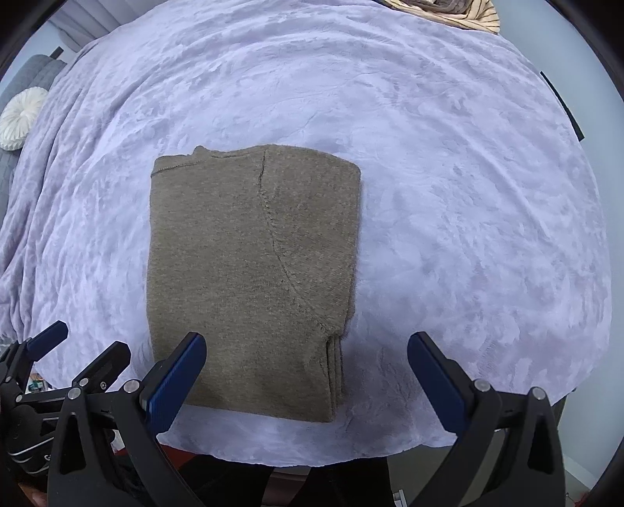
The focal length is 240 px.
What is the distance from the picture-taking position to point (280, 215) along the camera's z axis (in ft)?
0.680

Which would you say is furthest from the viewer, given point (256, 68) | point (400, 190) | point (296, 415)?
point (256, 68)

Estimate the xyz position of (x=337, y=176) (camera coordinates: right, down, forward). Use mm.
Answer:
(30, -86, 216)

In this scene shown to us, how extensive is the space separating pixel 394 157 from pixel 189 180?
0.230 meters

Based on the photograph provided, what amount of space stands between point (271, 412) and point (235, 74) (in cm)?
46.3

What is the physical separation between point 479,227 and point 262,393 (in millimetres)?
280

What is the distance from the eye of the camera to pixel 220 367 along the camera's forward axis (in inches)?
8.17

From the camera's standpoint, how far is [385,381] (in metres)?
0.203

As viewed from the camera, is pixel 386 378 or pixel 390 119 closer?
pixel 386 378

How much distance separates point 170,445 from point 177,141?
0.456 metres

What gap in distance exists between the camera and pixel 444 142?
0.766 ft

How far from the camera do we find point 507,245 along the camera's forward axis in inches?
7.90

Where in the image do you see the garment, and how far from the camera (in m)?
[249, 273], 0.209 m

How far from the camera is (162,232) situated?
0.217 meters

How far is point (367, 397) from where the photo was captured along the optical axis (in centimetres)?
20.3

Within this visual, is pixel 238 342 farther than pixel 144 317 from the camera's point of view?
No

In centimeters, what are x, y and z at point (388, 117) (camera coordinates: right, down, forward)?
(10.4, -18.8, 24.9)

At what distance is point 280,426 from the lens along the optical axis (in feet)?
0.710
